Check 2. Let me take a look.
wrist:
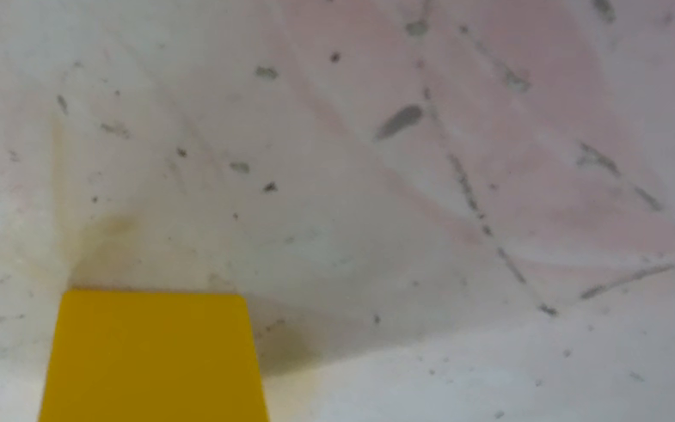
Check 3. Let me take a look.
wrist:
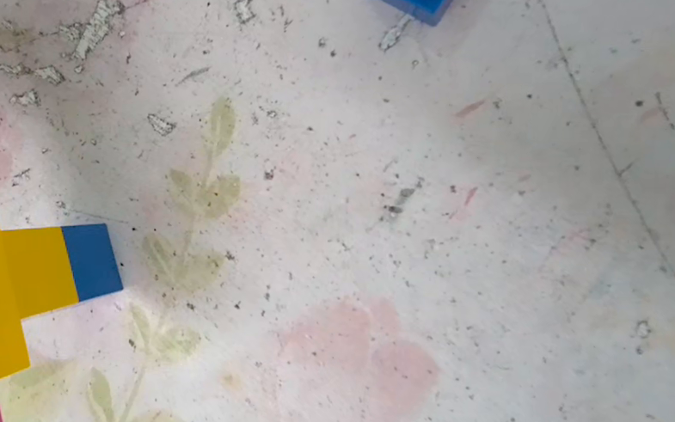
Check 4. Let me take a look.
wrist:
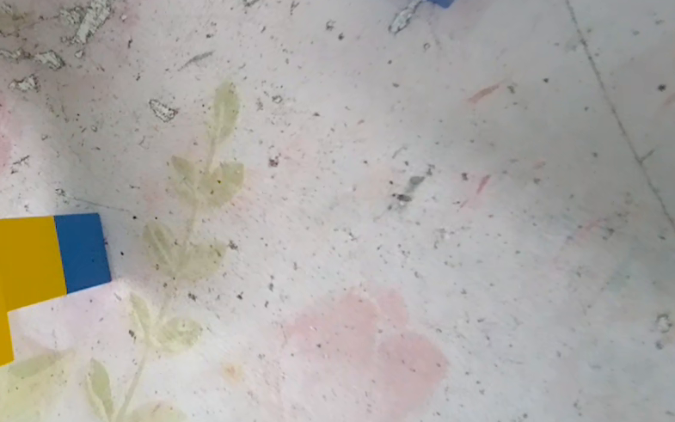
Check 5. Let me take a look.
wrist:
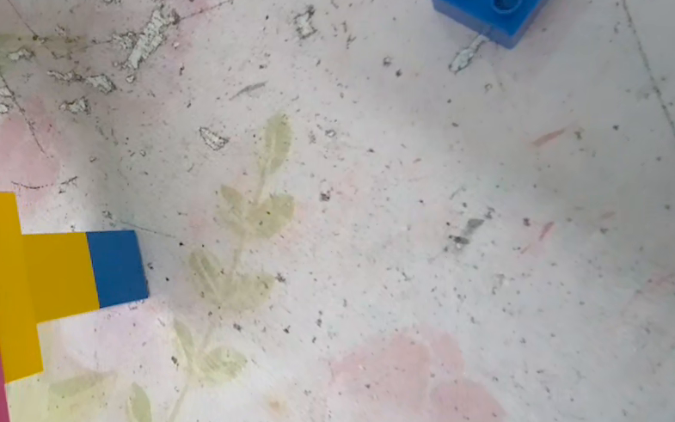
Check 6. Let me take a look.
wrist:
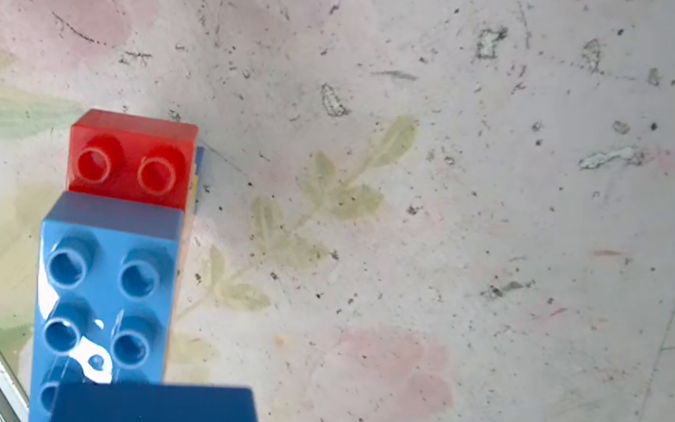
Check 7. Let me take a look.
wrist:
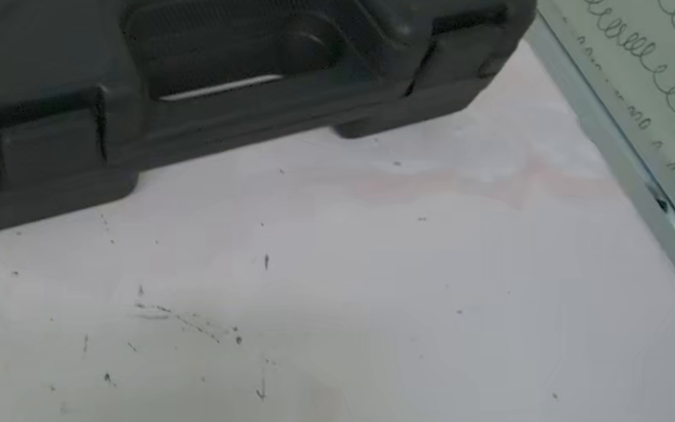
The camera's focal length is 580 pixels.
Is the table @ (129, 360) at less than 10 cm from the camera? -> no
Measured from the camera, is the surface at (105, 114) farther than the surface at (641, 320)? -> no
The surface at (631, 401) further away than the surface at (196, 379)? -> yes
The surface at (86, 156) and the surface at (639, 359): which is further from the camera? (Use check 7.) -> the surface at (639, 359)
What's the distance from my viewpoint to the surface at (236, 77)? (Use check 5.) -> 26.3 cm
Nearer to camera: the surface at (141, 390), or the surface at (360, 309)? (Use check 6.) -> the surface at (141, 390)
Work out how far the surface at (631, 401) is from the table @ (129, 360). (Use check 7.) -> 17.3 cm
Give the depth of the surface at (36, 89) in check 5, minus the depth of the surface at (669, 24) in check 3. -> 5.4 cm
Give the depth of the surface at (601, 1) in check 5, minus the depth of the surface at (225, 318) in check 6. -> -4.8 cm
